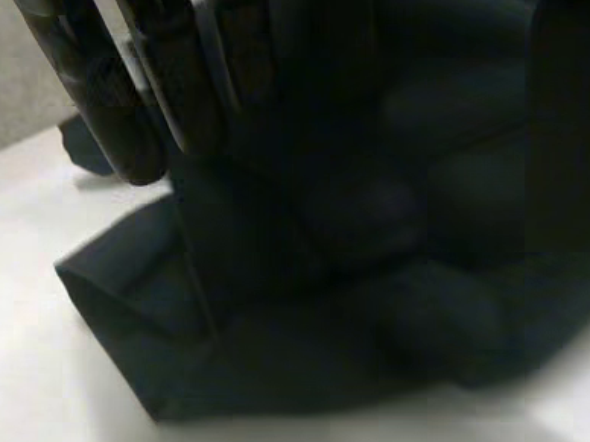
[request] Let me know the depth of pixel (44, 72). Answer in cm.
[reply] 61.6cm
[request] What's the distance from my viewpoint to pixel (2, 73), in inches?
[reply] 23.7in
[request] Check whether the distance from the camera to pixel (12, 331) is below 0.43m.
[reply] yes
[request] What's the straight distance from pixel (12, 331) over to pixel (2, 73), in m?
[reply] 0.413m
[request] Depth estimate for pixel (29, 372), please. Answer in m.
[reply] 0.239m
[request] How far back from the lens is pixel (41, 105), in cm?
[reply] 62.5cm
